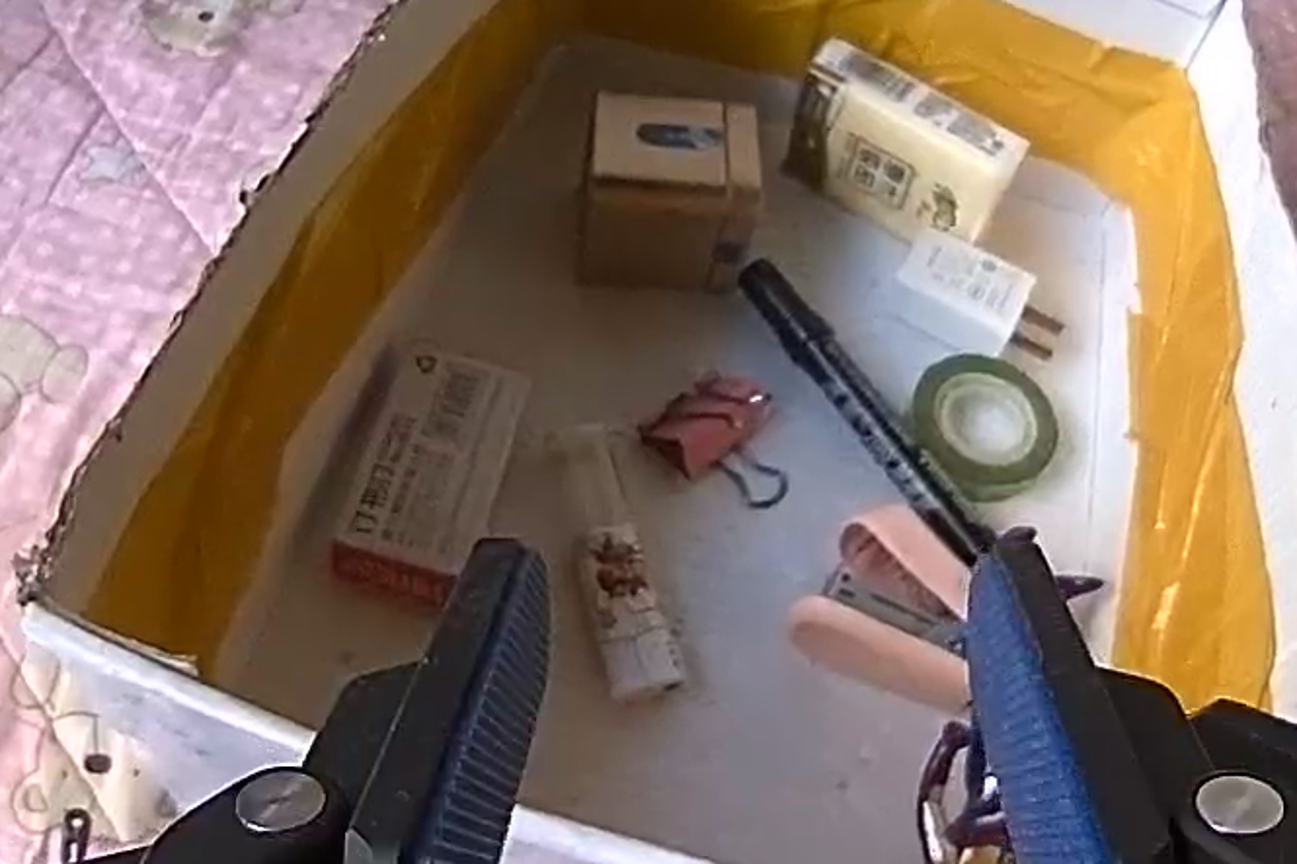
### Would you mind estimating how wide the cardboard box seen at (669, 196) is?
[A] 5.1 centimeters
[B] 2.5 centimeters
[A]

